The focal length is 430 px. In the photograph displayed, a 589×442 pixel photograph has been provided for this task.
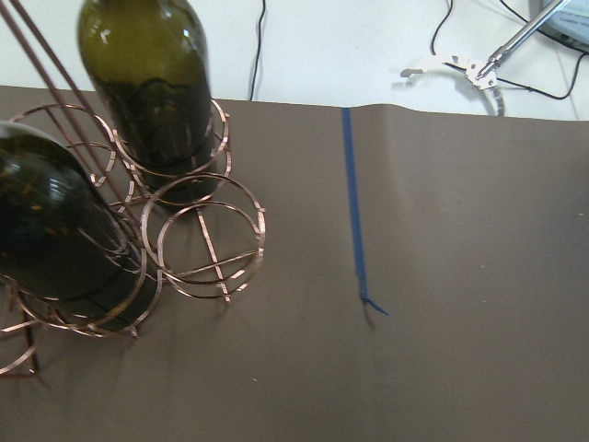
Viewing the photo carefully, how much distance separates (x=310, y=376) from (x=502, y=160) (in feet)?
1.082

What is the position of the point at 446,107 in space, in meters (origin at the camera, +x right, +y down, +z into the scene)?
(0.225, -0.172, 0.634)

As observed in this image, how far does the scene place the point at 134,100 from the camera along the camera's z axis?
0.796ft

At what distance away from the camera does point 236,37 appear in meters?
0.633

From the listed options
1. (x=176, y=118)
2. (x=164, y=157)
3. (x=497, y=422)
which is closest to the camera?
(x=176, y=118)

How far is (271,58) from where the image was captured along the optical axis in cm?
62.8

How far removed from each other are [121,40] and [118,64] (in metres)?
0.013

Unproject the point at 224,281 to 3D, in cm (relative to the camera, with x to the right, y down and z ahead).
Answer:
(-6.8, 5.6, 41.2)

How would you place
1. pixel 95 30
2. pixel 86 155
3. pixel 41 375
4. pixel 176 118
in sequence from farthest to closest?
pixel 86 155, pixel 41 375, pixel 176 118, pixel 95 30

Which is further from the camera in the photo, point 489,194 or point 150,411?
point 489,194

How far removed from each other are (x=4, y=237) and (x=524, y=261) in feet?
1.522

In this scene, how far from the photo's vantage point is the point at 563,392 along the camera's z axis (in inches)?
16.39

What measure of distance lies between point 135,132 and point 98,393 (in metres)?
0.234

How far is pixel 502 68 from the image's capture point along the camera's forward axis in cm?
66.9

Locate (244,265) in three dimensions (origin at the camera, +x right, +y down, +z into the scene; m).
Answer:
(-0.050, 0.041, 0.421)

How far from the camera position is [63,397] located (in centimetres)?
36.3

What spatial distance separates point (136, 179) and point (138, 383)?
179mm

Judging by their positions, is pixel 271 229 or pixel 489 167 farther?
pixel 489 167

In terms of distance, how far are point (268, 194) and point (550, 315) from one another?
1.045 feet

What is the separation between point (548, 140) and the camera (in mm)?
518

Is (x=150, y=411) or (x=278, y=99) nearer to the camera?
(x=150, y=411)

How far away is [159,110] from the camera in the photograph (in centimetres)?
25.7

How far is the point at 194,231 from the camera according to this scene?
42.7cm
